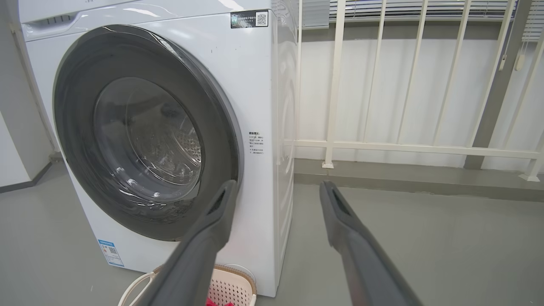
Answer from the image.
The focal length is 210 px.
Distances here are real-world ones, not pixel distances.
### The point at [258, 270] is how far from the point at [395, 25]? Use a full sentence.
The segment joining the point at [395, 25] and the point at [258, 270] has a length of 130.9 centimetres.

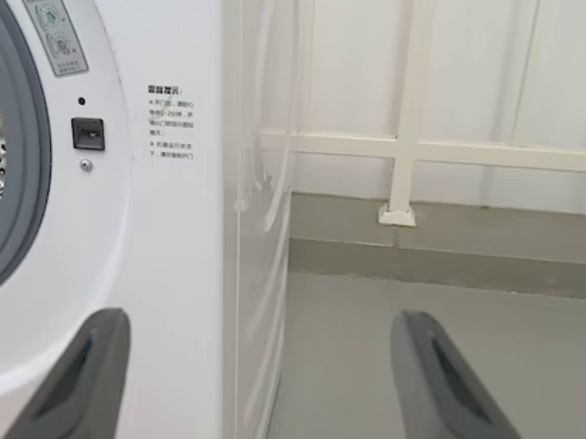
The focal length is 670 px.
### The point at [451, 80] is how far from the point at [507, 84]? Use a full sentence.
The segment joining the point at [507, 84] and the point at [451, 80] has a length of 10.3 centimetres.

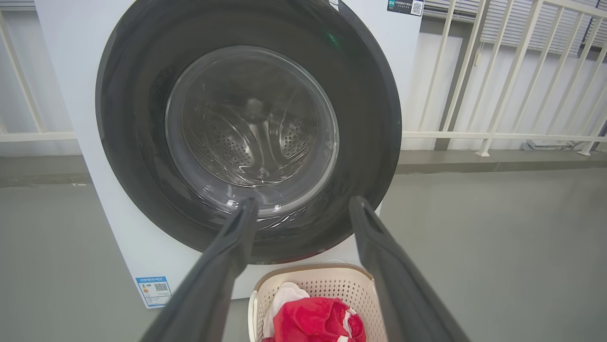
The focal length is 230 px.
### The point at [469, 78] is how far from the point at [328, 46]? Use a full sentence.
The segment joining the point at [328, 46] and the point at [469, 78] has a length of 161.9 centimetres.

